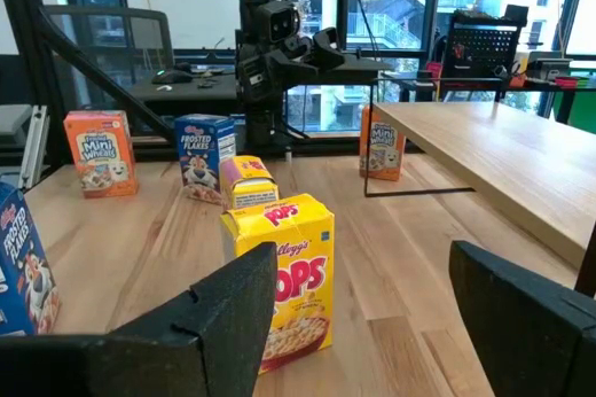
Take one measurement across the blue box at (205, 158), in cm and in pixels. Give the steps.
Real size ≈ 12.8 cm
Opposite edges: (205, 115), (205, 200)
Apparent size = 200 - 115 = 85 px
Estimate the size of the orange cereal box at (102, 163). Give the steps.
Real size ≈ 12.6 cm
Opposite edges: (94, 111), (107, 195)
Apparent size = sqrt((107 - 94)^2 + (195 - 111)^2) = 85 px
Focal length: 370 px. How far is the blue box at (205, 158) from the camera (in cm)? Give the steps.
Distance from the camera = focal length * real size / apparent size = 370 * 12.8 / 85 = 55.7 cm
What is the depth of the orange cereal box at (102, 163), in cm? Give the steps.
Distance from the camera = focal length * real size / apparent size = 370 * 12.6 / 85 = 54.8 cm
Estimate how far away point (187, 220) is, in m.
0.506
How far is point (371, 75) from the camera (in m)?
1.099
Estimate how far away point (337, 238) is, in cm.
47.6
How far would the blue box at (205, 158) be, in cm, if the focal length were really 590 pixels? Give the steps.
Distance from the camera = focal length * real size / apparent size = 590 * 12.8 / 85 = 88.8 cm
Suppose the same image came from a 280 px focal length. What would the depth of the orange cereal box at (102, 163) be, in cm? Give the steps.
Distance from the camera = focal length * real size / apparent size = 280 * 12.6 / 85 = 41.5 cm
